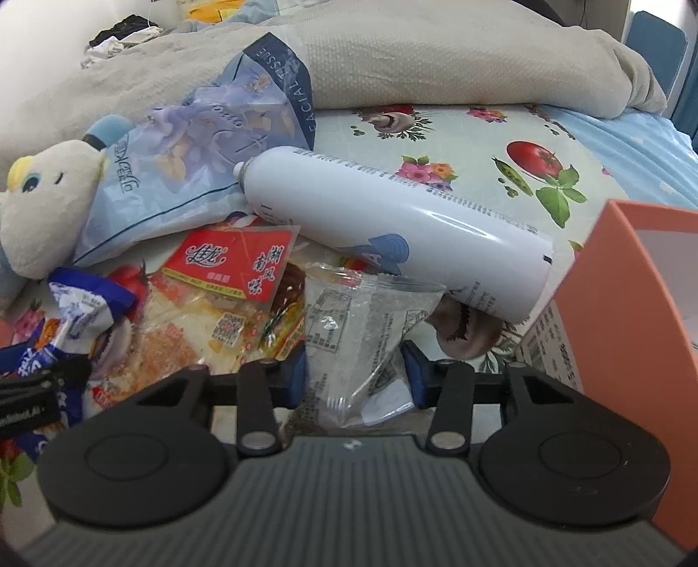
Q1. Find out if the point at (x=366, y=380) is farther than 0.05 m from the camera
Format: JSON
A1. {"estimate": true}

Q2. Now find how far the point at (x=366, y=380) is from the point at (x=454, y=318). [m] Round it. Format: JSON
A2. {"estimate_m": 0.10}

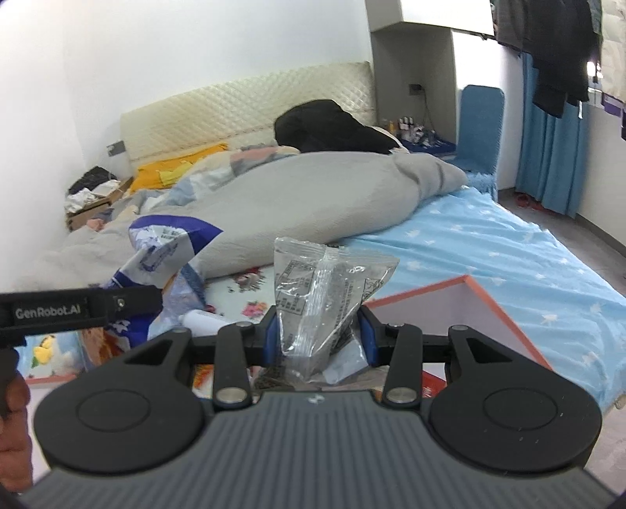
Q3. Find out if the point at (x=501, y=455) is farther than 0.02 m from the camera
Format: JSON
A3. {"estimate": true}

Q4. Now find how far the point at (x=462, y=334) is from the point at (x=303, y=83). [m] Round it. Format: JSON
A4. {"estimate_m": 2.02}

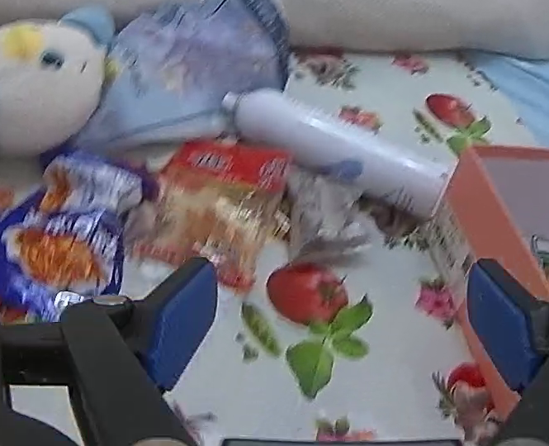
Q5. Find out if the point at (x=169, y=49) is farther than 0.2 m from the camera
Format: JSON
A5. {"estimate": true}

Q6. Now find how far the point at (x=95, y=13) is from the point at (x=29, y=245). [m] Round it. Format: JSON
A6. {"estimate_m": 0.25}

